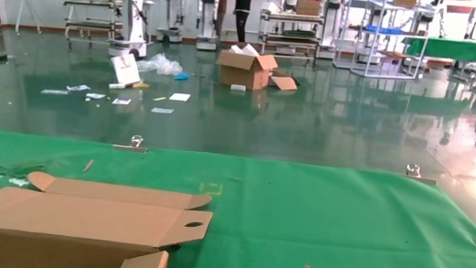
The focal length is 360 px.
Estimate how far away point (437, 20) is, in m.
4.764
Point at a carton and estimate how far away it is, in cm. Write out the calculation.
Position in the image: (248, 70)
Edge pixels: (244, 85), (248, 55)
Apparent span = √((248 - 244)² + (85 - 55)²) = 30 px
True span ≈ 33.5 cm
Depth = focal length × true span / apparent span = 360 × 33.5 / 30 = 402.0 cm
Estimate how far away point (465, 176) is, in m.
2.488
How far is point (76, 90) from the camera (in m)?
3.629
